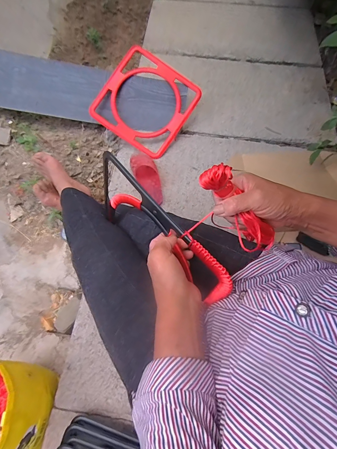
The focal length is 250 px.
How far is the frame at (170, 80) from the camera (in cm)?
97.3
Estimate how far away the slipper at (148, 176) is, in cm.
91.6
